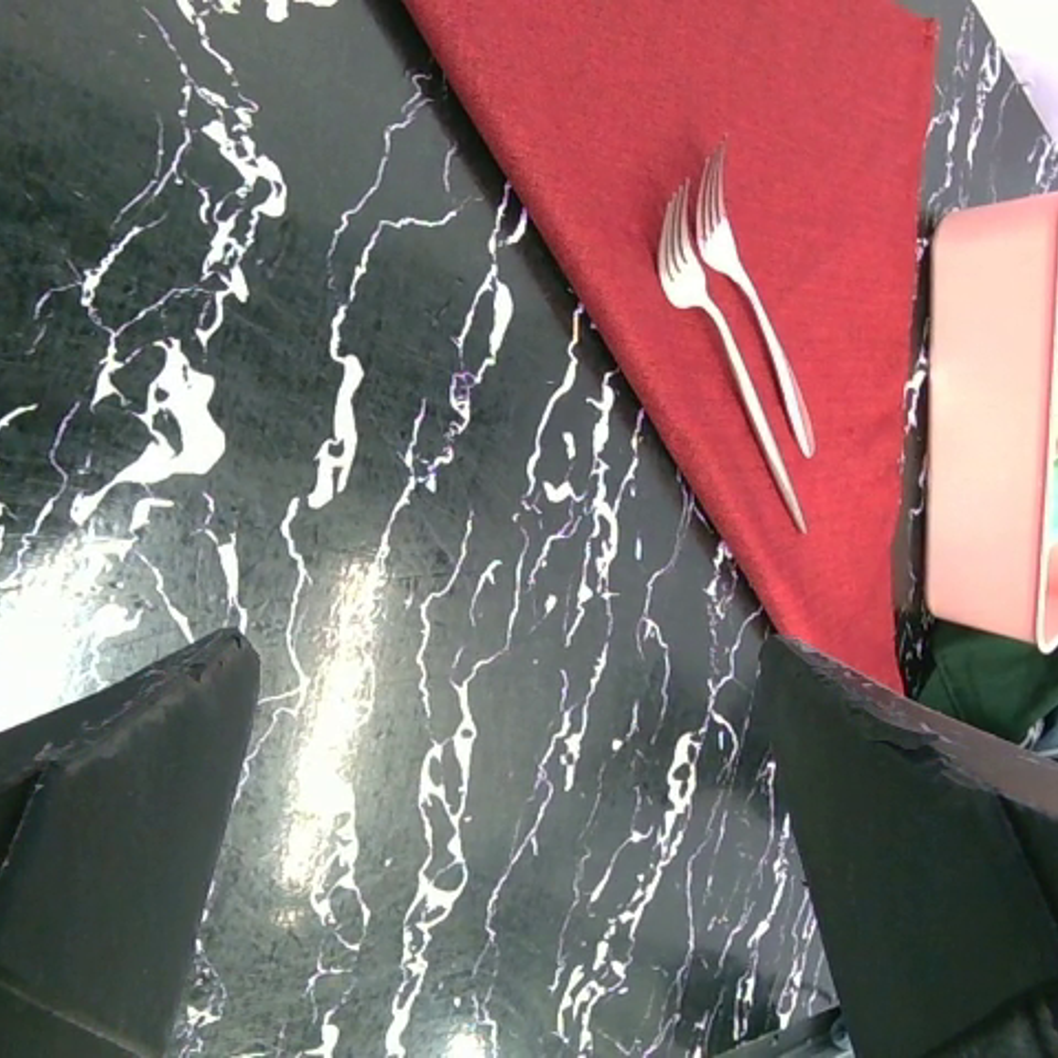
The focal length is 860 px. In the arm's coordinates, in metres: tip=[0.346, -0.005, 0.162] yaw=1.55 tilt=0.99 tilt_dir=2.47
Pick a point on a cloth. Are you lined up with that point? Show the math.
Cloth: at (600, 104)
Going straight down, the gripper lands at: (175, 547)
Offset right in the image ≈ 0.172 m
Offset up in the image ≈ 0.167 m
Image right, in the arm's axes = (cos(yaw), sin(yaw)) = (cos(1.55), sin(1.55)) = (0.021, 1.000)
Image up, in the arm's axes = (-sin(yaw), cos(yaw)) = (-1.000, 0.021)
Move = offset right × image right + offset up × image up = 0.172 × (0.021, 1.000) + 0.167 × (-1.000, 0.021) = (-0.163, 0.176) m
Target = tip + move = (0.346, -0.005) + (-0.163, 0.176) = (0.183, 0.171) m
Length of the move = √((-0.163)² + 0.176²) = 0.240 m
Lined up (within 0.02 m)? 0.240 ≥ 0.02, so no
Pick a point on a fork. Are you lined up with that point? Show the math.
Fork: at (684, 281)
Going straight down, the gripper lands at: (175, 547)
Offset right in the image ≈ 0.232 m
Offset up in the image ≈ 0.105 m
Image right, in the arm's axes = (cos(yaw), sin(yaw)) = (cos(1.55), sin(1.55)) = (0.021, 1.000)
Image up, in the arm's axes = (-sin(yaw), cos(yaw)) = (-1.000, 0.021)
Move = offset right × image right + offset up × image up = 0.232 × (0.021, 1.000) + 0.105 × (-1.000, 0.021) = (-0.100, 0.234) m
Target = tip + move = (0.346, -0.005) + (-0.100, 0.234) = (0.246, 0.229) m
Length of the move = √((-0.100)² + 0.234²) = 0.254 m
Lined up (within 0.02 m)? 0.254 ≥ 0.02, so no
